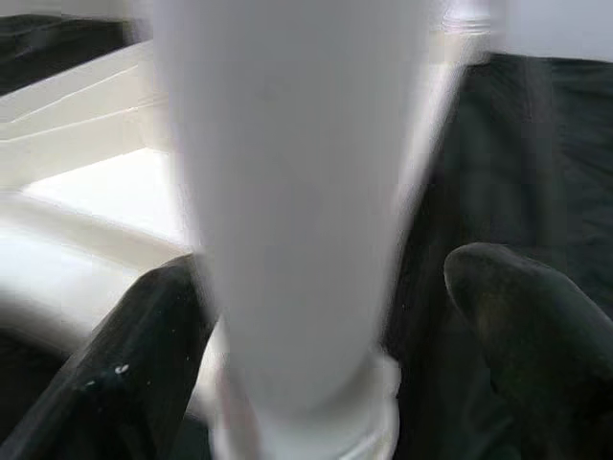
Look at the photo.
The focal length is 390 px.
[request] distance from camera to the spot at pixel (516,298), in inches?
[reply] 2.8 inches
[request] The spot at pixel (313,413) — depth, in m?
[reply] 0.080 metres
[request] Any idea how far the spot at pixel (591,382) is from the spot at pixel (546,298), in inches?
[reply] 0.6 inches
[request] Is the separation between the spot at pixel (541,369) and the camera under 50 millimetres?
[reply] no
